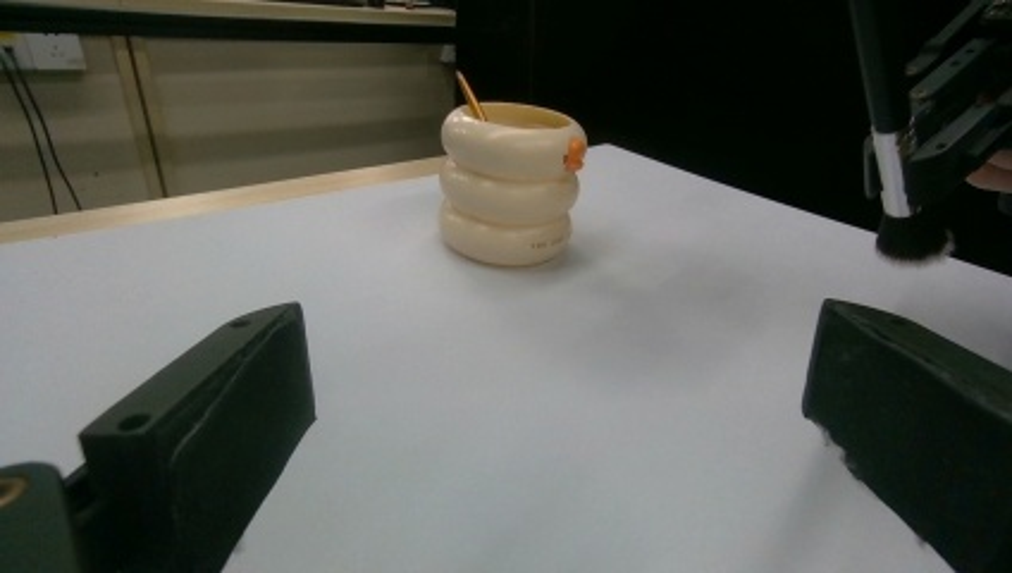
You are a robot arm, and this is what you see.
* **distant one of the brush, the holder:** The holder
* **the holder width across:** 9.7 centimetres
